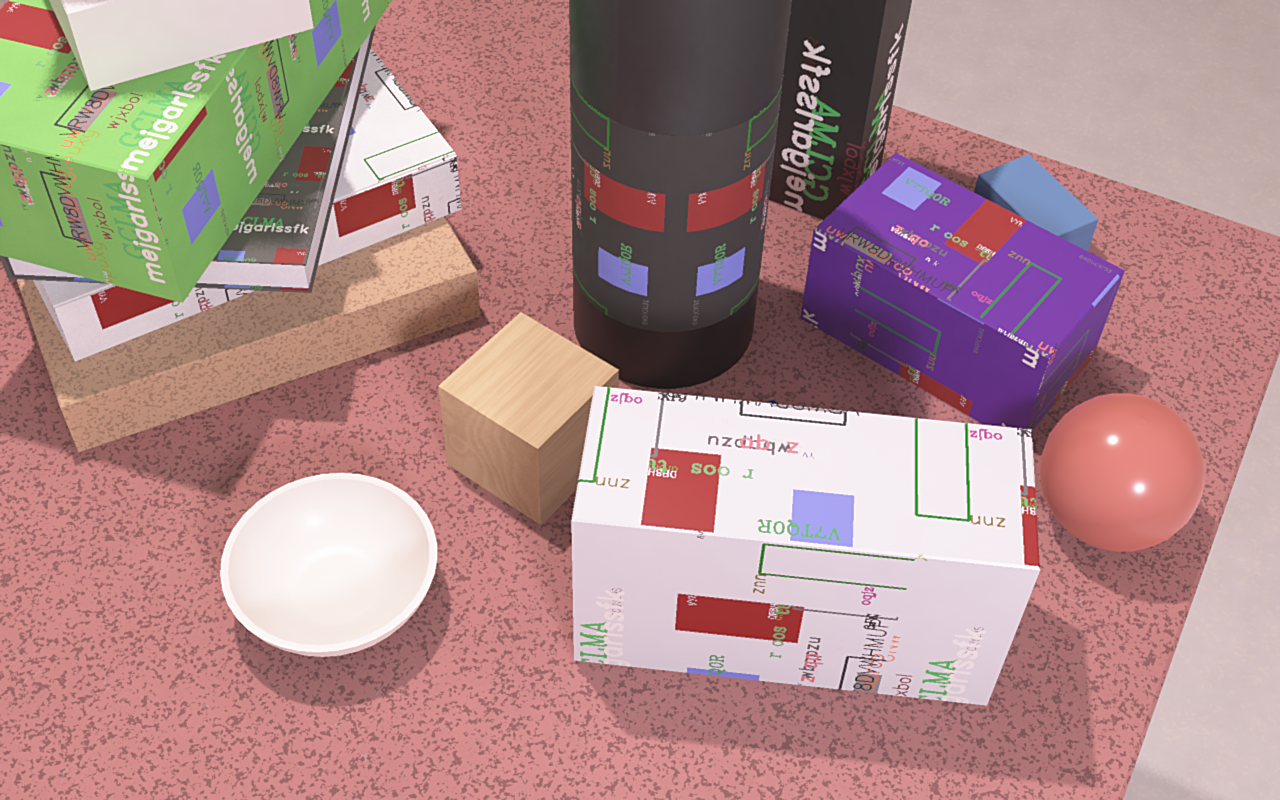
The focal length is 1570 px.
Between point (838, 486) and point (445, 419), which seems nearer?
point (838, 486)

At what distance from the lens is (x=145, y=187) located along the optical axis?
60.0 centimetres

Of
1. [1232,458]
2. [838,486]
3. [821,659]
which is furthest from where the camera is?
[1232,458]

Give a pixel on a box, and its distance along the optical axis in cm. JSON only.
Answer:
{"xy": [802, 544], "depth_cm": 56.4}

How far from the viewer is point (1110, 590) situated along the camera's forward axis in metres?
0.67

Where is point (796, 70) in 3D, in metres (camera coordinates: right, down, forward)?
(0.075, -0.158, 0.753)

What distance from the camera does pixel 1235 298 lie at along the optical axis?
2.575ft

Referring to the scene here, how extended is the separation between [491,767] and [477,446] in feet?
0.46

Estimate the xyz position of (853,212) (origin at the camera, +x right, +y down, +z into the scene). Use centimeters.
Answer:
(9.9, -8.7, 72.9)

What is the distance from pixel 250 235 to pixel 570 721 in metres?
0.25

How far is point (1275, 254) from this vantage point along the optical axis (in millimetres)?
805

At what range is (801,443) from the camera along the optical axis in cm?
59.2

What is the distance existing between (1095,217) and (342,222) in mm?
368

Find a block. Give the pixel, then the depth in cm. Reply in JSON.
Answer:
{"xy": [523, 415], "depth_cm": 65.6}

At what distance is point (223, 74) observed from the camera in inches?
25.03

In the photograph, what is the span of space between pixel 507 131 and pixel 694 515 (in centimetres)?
35.1

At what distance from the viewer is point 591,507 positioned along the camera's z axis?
0.57 metres

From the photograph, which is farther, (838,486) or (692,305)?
(692,305)

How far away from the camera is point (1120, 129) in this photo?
6.609ft
